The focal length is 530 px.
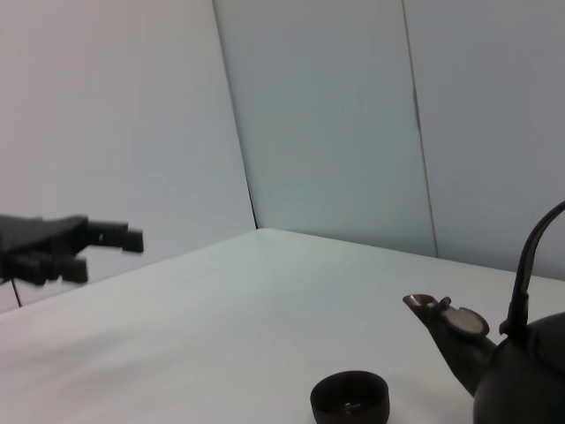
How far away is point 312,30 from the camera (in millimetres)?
719

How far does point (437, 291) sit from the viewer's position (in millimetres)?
548

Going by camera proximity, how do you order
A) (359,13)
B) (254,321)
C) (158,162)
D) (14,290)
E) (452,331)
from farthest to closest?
(158,162) → (14,290) → (359,13) → (254,321) → (452,331)

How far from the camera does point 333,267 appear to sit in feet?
2.234

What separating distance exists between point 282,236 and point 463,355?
66.0cm

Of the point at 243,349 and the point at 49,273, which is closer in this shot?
the point at 49,273

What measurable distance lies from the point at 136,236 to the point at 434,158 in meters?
0.343

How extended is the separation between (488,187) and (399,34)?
0.655ft

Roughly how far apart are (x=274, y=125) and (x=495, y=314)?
1.584 ft

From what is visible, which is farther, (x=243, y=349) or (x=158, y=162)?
(x=158, y=162)

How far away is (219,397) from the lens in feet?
1.385

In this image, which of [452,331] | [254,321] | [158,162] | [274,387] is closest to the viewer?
[452,331]

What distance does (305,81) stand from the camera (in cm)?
75.7

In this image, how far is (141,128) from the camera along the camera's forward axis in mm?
832

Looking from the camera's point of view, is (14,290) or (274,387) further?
(14,290)

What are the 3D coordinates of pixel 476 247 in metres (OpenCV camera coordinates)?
(0.214, 0.039, 0.612)

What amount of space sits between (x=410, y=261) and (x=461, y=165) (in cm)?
13.2

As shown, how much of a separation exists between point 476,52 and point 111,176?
1.773 feet

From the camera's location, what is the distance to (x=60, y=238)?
472mm

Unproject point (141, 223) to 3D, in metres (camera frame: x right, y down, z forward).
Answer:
(-0.232, 0.017, 0.846)

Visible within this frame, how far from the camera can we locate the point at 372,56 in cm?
65.0

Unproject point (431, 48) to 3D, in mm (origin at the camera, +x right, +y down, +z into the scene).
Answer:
(154, -178, 581)

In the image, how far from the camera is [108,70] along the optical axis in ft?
2.608
